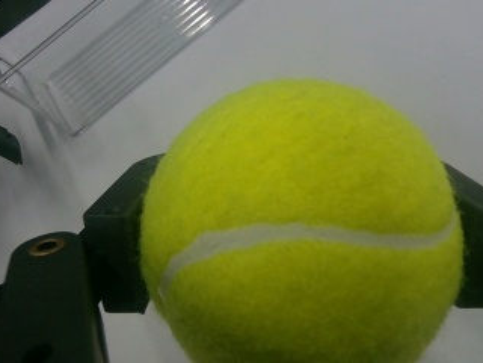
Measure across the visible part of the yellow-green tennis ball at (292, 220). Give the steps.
True size: about 6.7 cm
Opposite edges: (142, 220), (459, 220)
Apparent size = 459 - 142 = 317 px
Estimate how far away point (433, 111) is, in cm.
20.3
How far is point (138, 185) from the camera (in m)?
0.083
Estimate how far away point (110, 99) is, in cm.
28.8
